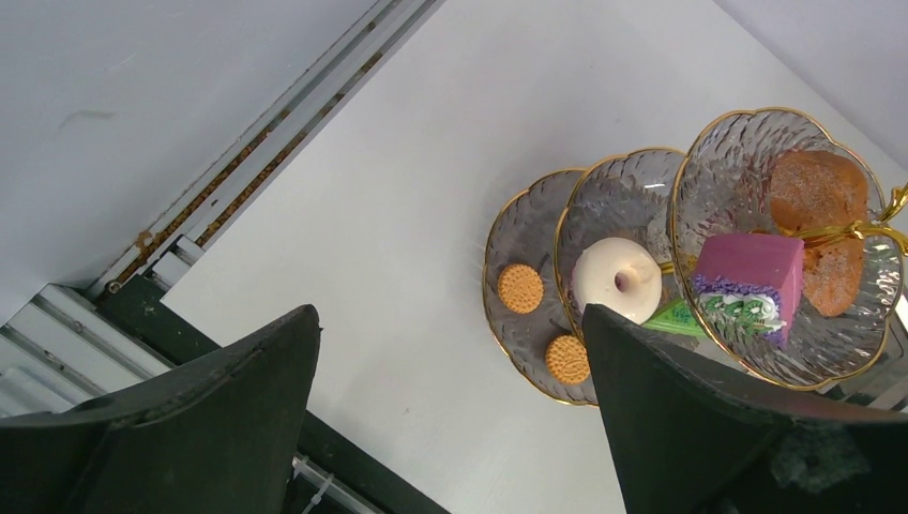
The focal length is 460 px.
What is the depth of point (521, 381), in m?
0.454
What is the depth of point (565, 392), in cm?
44.2
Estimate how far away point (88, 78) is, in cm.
27.9
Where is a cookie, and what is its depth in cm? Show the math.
Pixel: (518, 278)
Edges: (520, 265), (520, 313)
Apparent size = 313 - 265 = 48 px
Actual size ≈ 4.8 cm
Depth = focal length × actual size / apparent size = 460 × 4.8 / 48 = 46.0 cm
